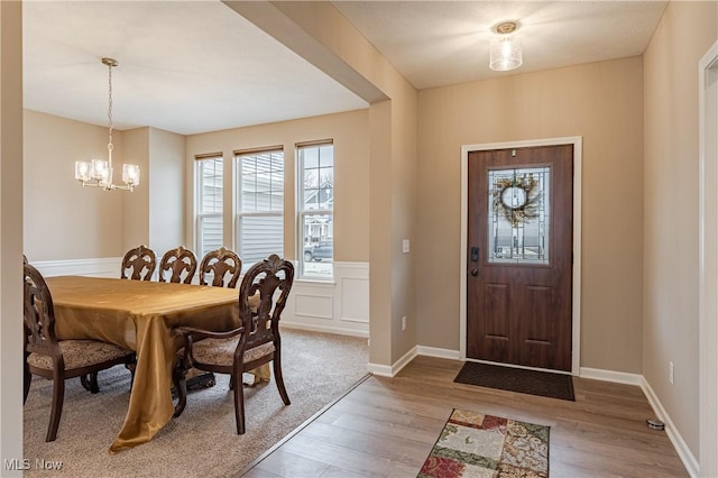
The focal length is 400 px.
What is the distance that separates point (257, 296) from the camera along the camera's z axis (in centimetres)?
300

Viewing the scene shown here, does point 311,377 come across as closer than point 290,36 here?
No

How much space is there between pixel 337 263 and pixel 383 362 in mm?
1723

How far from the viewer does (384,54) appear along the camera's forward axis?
3.19 metres

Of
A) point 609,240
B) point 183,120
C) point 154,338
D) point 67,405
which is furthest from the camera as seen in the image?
point 183,120

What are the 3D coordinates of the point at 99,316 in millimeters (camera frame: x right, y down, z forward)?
(-1681, 505, 2590)

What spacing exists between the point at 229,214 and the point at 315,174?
1.43 meters

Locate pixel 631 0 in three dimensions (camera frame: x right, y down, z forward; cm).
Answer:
(165, -145, 243)

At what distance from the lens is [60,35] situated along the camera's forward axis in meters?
2.94

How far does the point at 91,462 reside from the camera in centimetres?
209

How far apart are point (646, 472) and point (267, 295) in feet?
7.44

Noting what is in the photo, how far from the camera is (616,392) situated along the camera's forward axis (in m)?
3.05

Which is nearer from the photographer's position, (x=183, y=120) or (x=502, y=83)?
(x=502, y=83)

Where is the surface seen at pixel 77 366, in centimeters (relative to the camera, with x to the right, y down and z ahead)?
(-175, 79, 249)

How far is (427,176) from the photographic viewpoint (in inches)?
154

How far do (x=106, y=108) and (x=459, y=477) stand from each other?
514 cm

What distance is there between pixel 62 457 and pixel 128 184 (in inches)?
99.4

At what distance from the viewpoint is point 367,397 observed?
295 cm

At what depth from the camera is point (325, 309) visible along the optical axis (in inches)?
197

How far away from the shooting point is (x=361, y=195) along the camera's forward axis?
4754 millimetres

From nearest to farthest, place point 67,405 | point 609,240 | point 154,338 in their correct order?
point 154,338 → point 67,405 → point 609,240

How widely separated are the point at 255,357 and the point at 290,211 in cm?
283
